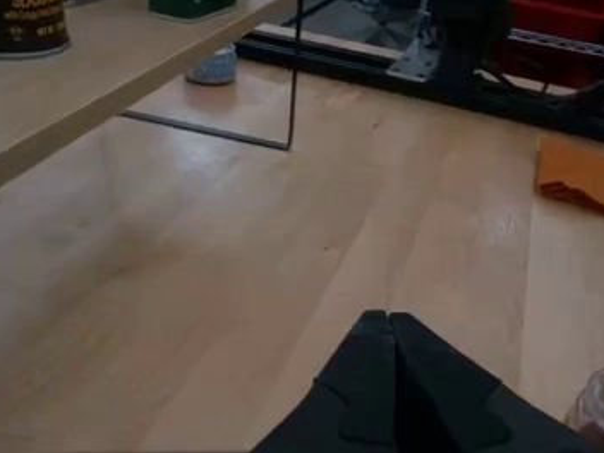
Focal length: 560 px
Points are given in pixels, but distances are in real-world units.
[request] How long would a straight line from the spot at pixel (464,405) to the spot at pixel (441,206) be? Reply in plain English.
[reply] The spot at pixel (441,206) lies at a distance from the spot at pixel (464,405) of about 406 millimetres.
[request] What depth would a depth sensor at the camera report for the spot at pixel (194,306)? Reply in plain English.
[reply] The distance from the camera to the spot at pixel (194,306) is 337 millimetres.
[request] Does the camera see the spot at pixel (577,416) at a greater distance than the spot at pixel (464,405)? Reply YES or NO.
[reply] YES
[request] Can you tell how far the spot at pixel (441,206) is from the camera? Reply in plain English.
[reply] The spot at pixel (441,206) is at a depth of 459 millimetres.
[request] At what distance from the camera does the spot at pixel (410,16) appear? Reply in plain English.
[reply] The distance between the lens and the spot at pixel (410,16) is 3170 millimetres.
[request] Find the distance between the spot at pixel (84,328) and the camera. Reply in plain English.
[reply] The spot at pixel (84,328) has a depth from the camera of 315 millimetres.
